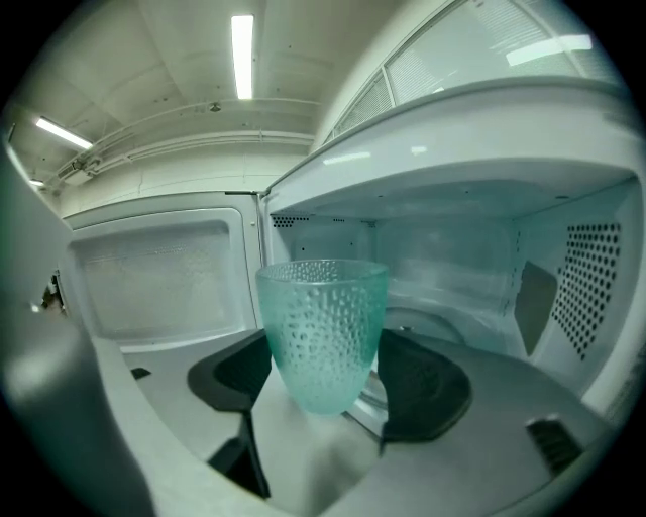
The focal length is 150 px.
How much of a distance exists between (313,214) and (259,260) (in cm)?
10.4

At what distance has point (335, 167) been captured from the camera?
0.093m

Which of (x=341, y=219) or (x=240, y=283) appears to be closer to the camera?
(x=240, y=283)

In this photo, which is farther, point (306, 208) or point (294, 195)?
point (306, 208)

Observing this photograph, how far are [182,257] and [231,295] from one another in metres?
0.081

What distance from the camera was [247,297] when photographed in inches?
7.64

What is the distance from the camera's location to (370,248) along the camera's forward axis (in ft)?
1.174

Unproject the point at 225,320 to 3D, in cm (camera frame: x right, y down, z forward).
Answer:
(-13.9, 9.1, 18.8)

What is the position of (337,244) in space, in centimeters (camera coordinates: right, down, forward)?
(2.8, -2.3, 29.0)

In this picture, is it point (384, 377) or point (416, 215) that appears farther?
point (416, 215)

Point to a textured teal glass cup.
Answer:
(323,328)

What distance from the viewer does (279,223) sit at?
7.89 inches

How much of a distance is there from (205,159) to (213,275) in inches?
137.13

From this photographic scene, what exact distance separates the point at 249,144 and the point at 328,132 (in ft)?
5.449

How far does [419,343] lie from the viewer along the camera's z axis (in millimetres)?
56

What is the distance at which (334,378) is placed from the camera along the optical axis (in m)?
0.063

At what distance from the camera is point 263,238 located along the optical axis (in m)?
0.196

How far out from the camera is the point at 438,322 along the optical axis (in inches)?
8.03
